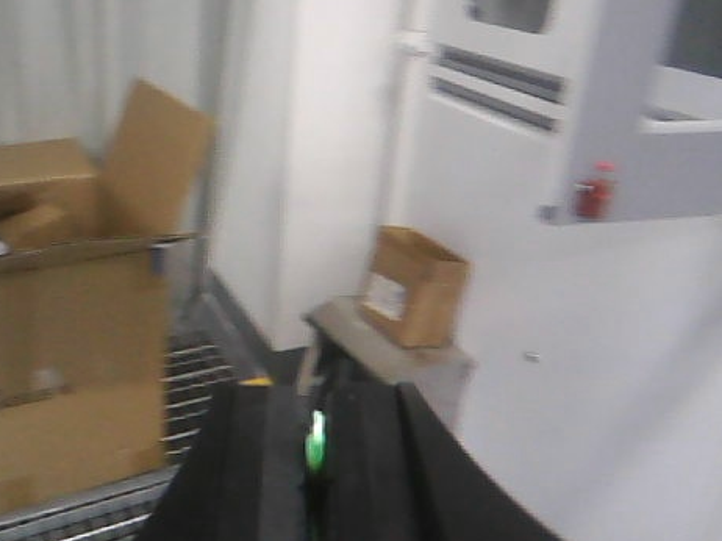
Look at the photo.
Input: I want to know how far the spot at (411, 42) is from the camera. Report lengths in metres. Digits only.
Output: 1.63
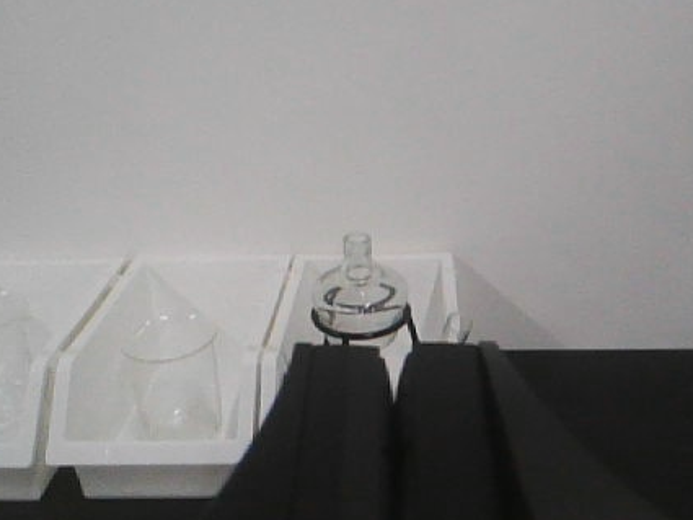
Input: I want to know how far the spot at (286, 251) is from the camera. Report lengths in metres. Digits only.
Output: 0.79
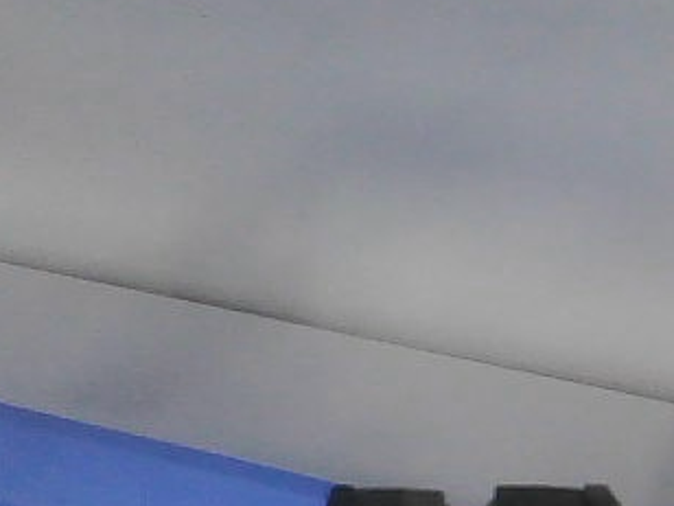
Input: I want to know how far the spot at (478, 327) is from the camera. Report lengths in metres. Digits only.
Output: 0.56
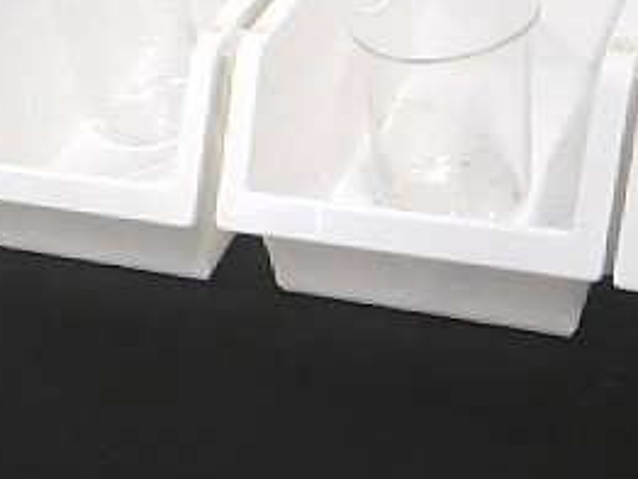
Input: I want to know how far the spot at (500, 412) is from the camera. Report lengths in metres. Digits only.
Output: 0.47
